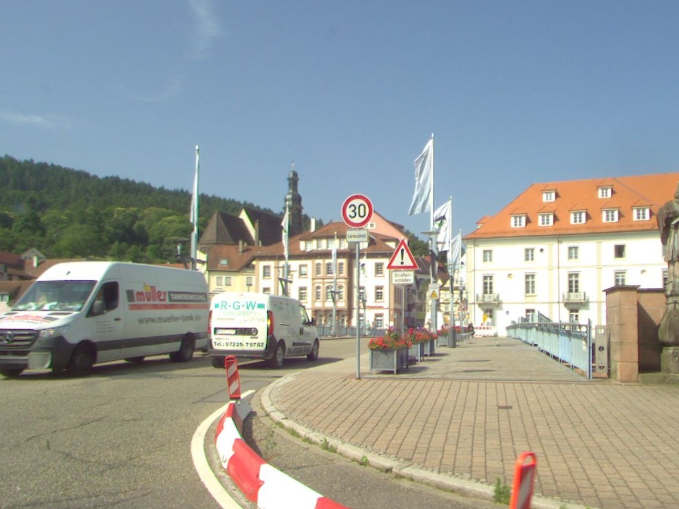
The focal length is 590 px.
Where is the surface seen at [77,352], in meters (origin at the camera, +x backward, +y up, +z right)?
(-12.85, -2.03, -5.54)

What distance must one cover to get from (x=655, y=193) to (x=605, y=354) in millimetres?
59504

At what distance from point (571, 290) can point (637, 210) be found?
11.8 m

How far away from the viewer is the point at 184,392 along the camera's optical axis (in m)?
9.99

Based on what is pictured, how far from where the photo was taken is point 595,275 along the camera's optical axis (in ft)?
192

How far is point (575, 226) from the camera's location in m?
60.8

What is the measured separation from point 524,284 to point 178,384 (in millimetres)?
55385

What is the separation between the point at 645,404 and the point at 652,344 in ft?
9.11

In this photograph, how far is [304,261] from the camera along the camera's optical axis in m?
80.2

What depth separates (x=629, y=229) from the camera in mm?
57647

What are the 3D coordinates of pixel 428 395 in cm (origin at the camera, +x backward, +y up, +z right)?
(-869, -205, 135)

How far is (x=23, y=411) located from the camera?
27.3ft

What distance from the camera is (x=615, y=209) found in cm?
5952

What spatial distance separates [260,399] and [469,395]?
329cm

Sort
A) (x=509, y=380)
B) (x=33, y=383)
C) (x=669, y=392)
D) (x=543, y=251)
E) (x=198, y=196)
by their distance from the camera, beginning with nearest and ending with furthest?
(x=669, y=392)
(x=509, y=380)
(x=33, y=383)
(x=198, y=196)
(x=543, y=251)

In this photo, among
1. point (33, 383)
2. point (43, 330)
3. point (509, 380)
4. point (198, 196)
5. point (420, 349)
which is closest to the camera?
point (509, 380)

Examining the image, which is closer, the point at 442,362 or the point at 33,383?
the point at 33,383

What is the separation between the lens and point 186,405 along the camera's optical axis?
8787 millimetres

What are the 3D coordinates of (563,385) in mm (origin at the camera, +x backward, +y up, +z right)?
(-9514, -2113, 3780)

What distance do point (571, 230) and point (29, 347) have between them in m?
56.8

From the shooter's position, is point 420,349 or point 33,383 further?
point 420,349

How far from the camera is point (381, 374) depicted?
448 inches

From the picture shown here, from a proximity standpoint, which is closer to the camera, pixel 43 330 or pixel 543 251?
pixel 43 330
